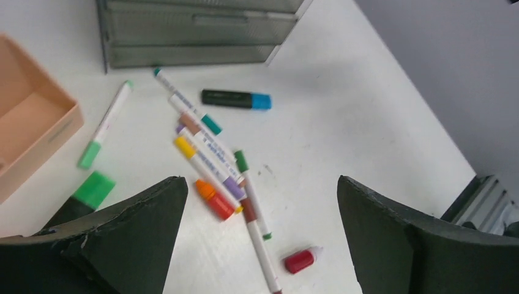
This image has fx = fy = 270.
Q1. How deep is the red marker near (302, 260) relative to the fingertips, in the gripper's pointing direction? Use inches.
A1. 1.0 in ahead.

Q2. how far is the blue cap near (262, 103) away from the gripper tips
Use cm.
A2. The blue cap near (262, 103) is 26.6 cm away.

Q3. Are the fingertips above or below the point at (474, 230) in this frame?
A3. In the frame, the fingertips are above the point at (474, 230).

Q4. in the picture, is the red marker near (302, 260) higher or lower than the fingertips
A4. The red marker near (302, 260) is lower in the picture.

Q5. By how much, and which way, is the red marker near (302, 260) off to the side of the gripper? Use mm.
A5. I'd say 50 mm right.

